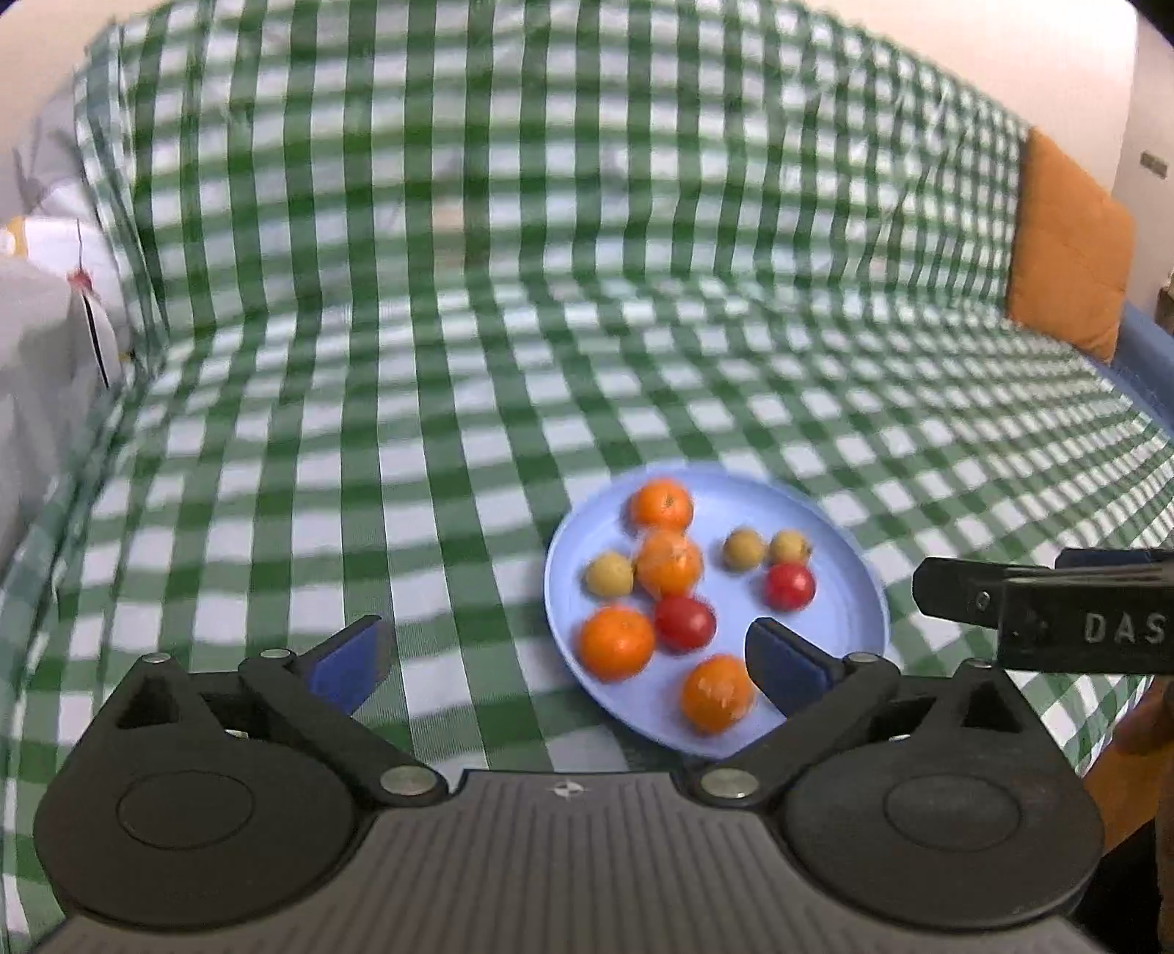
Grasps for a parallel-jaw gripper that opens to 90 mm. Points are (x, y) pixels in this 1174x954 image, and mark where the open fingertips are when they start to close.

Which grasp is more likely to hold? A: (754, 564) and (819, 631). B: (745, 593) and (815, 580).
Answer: B

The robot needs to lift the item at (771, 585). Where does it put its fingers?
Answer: [[730, 594], [834, 589]]

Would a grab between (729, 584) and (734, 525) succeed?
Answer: Yes

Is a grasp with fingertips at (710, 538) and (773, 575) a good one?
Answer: No

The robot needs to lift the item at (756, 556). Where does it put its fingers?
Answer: [[728, 597], [735, 514]]

